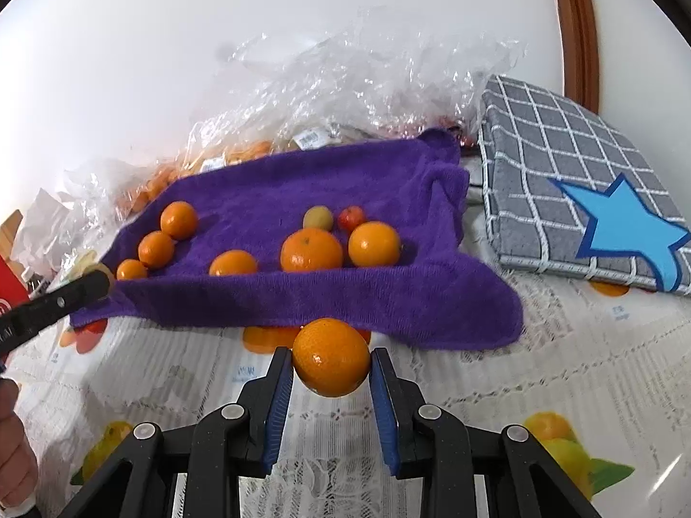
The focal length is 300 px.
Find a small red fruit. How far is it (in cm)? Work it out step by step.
Pixel: (353, 217)
Edges: (339, 227), (362, 210)
Apparent size = √((362 - 339)² + (227 - 210)²) = 29 px
Real size ≈ 2.2 cm
Distance from the camera = focal length · real size / apparent size = 300 · 2.2 / 29 = 22.8 cm
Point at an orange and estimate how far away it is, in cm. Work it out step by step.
Pixel: (331, 357)
Edges: (297, 335), (363, 380)
Apparent size = √((363 - 297)² + (380 - 335)²) = 80 px
Real size ≈ 3.1 cm
Distance from the camera = focal length · real size / apparent size = 300 · 3.1 / 80 = 11.6 cm
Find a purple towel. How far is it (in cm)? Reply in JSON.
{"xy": [441, 299], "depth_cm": 13.9}
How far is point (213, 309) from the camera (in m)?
0.19
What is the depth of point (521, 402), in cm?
11.5
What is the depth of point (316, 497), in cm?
10.6
